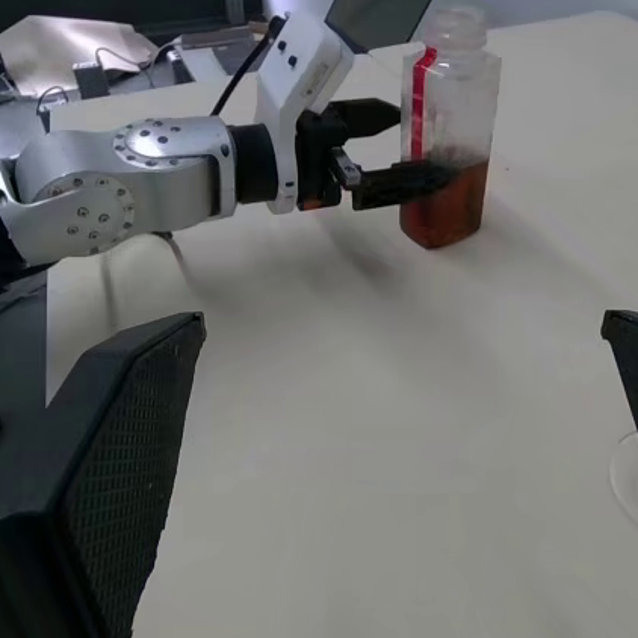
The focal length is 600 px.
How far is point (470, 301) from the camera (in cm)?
37.9
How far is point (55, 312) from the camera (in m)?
0.39
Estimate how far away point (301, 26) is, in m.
0.31
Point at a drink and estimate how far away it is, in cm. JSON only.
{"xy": [437, 221], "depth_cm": 41.0}
